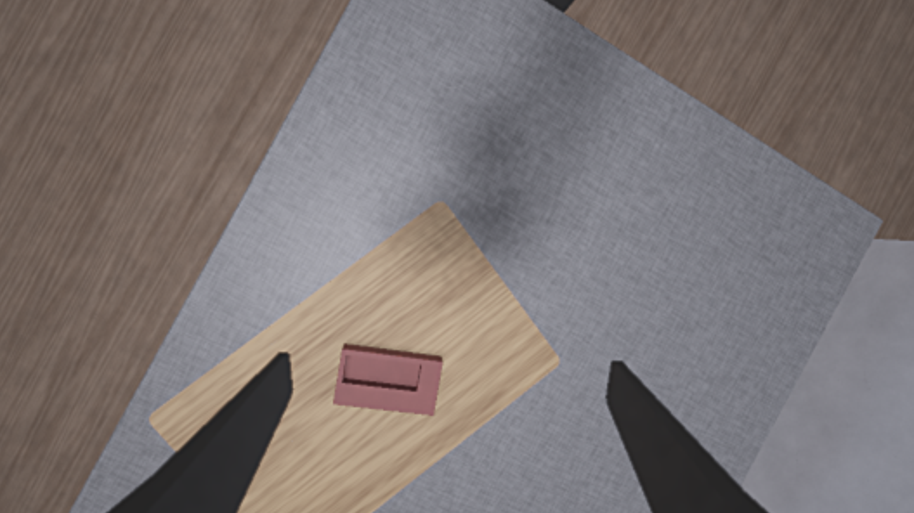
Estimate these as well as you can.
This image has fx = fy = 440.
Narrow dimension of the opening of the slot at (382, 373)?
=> ~2.8 cm
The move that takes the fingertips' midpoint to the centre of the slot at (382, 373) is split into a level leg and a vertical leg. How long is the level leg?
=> ~11.9 cm
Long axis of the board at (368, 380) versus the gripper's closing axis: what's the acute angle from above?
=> ~9°
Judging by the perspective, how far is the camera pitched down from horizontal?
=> ~80°
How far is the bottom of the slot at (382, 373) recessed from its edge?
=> ~1.4 cm
